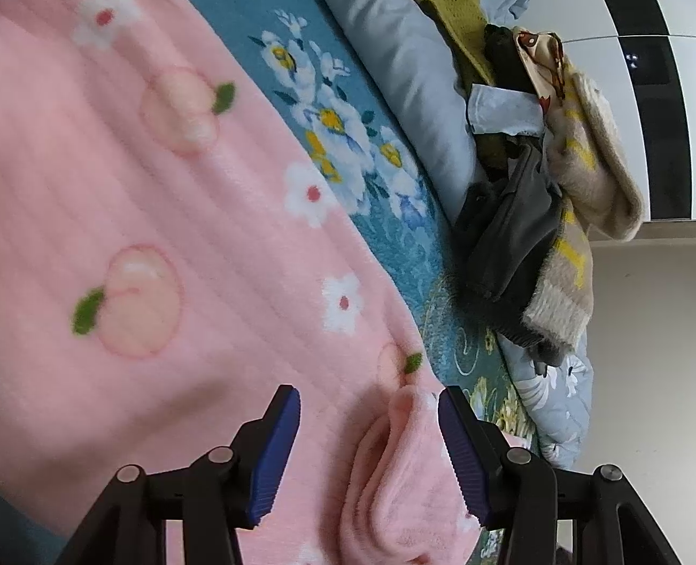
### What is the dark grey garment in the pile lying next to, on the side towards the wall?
It is lying next to a fuzzy beige garment with yellow markings.

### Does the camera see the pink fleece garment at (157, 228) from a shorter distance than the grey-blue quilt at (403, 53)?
Yes

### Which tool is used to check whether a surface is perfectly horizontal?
A spirit level

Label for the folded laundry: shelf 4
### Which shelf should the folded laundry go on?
The folded laundry should go on shelf 4.

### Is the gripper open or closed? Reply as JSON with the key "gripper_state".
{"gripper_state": "open"}

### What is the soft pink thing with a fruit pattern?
A pink fleece fabric, perhaps a blanket

